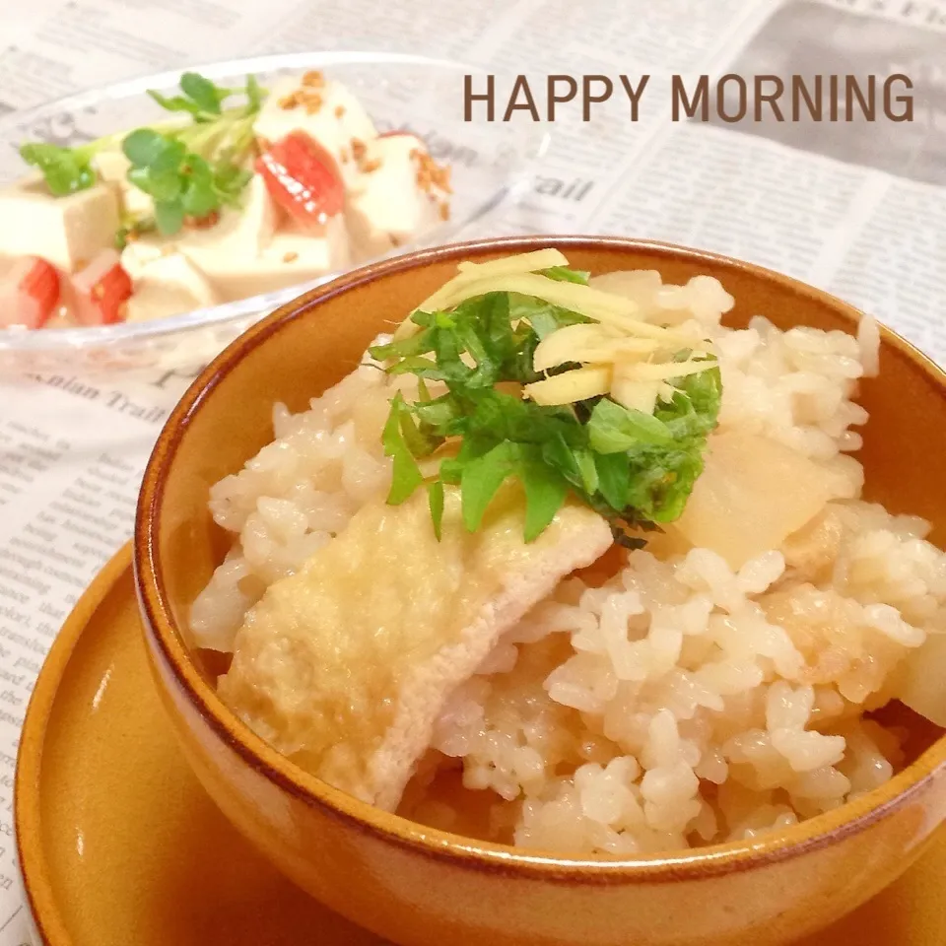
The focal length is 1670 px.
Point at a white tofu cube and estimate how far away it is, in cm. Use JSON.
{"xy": [288, 261], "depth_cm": 36.1}
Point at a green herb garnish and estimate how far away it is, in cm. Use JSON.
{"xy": [535, 433], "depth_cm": 19.6}
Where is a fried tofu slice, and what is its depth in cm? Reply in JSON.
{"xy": [392, 631], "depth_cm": 18.9}
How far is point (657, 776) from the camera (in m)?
0.18
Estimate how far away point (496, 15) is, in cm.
47.5
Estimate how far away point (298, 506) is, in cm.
21.1
